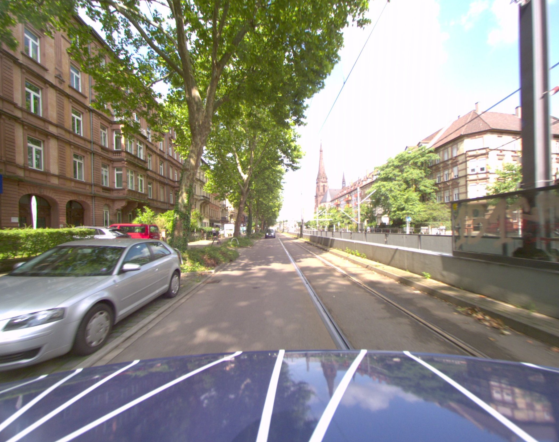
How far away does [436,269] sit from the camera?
5.72 metres

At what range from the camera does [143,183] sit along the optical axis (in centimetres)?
2776

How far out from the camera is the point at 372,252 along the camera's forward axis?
9.49 metres

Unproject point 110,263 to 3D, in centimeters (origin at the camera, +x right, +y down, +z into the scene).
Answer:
(-382, 97, 549)

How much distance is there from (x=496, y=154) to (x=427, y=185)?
32.5ft

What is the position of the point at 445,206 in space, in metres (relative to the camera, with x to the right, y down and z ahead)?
(27.69, -2.32, 40.20)

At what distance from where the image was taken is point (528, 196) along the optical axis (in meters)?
3.67

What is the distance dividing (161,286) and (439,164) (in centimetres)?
5209

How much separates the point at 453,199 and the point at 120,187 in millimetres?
48529

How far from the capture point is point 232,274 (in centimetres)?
932

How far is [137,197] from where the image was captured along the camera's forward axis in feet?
85.1

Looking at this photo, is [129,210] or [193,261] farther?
[129,210]

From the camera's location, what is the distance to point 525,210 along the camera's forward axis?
11.8 ft

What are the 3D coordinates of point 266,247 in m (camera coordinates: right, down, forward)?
(-1.17, 2.43, 22.28)

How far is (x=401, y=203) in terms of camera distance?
3853cm

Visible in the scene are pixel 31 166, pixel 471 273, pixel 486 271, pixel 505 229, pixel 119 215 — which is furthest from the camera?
pixel 119 215

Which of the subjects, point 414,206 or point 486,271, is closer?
point 486,271

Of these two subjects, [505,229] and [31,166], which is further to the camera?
[31,166]

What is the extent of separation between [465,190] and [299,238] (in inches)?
1116

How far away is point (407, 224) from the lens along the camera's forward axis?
45.8 meters

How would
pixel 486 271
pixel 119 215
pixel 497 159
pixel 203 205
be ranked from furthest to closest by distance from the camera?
pixel 203 205
pixel 497 159
pixel 119 215
pixel 486 271

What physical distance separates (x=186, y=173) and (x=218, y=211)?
6198 centimetres

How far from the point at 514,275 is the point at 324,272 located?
558 centimetres
